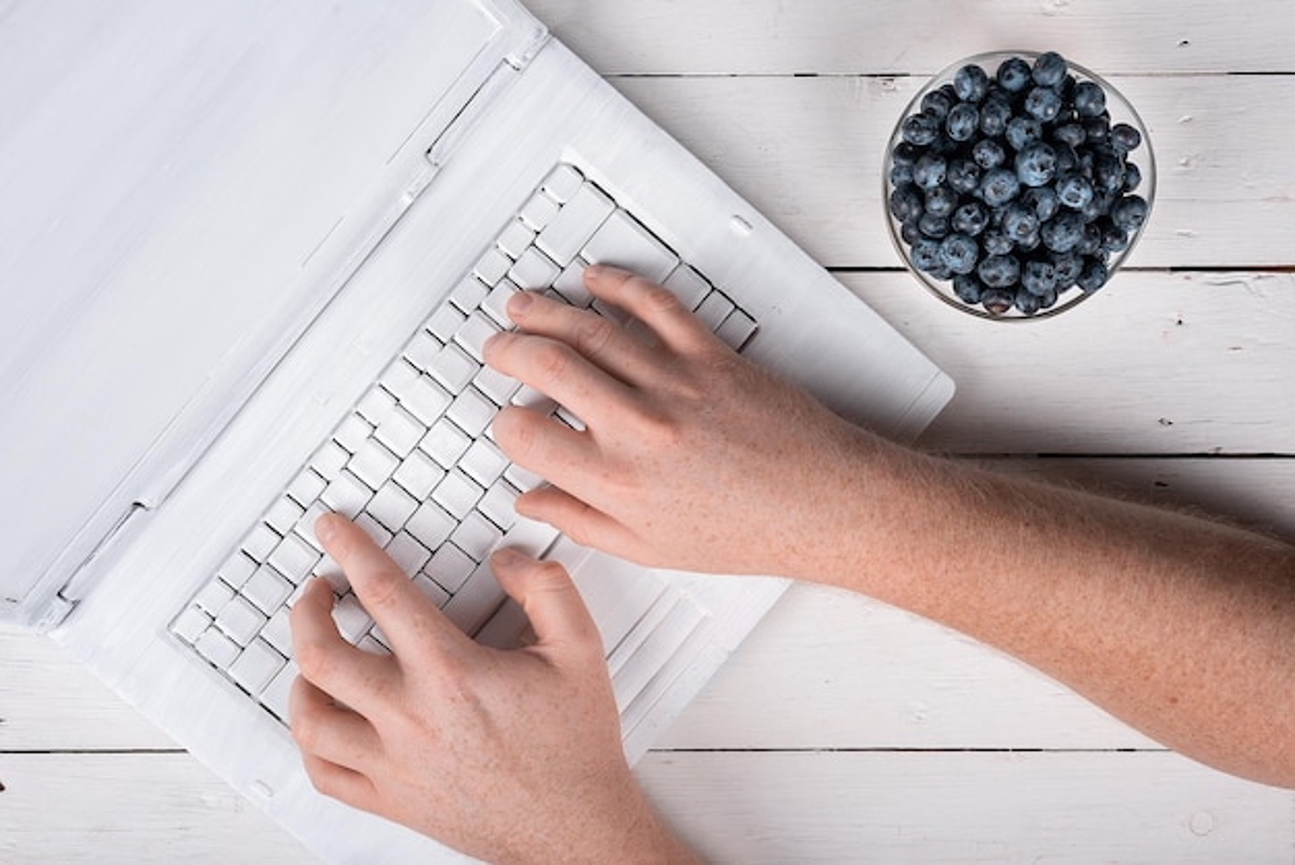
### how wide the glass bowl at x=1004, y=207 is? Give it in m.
0.130m

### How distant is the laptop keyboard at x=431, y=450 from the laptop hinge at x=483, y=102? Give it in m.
0.166m

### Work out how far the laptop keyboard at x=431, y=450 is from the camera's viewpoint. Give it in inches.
33.0in

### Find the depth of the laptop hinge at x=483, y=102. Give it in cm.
81.7cm

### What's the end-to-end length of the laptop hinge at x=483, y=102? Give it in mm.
81mm

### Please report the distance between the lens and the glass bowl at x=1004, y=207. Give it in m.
0.807m

